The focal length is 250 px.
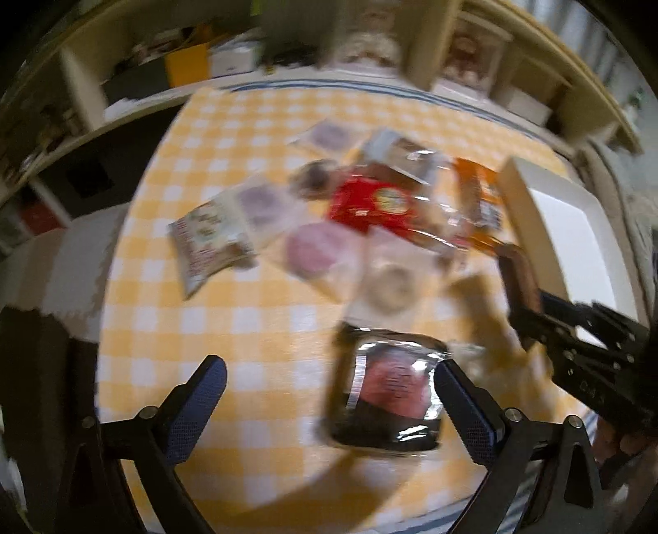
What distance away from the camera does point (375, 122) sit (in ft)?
0.880

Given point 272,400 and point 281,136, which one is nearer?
point 272,400

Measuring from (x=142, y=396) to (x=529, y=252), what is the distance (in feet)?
1.225

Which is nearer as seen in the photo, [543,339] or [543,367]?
[543,339]

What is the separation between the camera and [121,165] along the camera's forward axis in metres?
0.390

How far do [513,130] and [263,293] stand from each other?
491 millimetres

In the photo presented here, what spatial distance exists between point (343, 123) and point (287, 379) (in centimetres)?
27.1

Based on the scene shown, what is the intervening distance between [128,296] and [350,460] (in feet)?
0.634

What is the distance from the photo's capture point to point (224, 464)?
13.2cm

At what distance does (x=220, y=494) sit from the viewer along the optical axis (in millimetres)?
122

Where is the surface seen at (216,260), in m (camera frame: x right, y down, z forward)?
(-0.077, -0.019, 0.173)

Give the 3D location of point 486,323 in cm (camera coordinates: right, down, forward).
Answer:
(13.4, 3.1, 19.1)

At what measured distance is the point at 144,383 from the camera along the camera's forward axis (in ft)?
0.445

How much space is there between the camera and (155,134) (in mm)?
360

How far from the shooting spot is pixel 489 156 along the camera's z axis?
0.278m

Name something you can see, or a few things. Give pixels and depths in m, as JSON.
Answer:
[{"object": "black packet", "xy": [386, 398], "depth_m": 0.136}]

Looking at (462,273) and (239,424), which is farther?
(462,273)

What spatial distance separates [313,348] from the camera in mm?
169
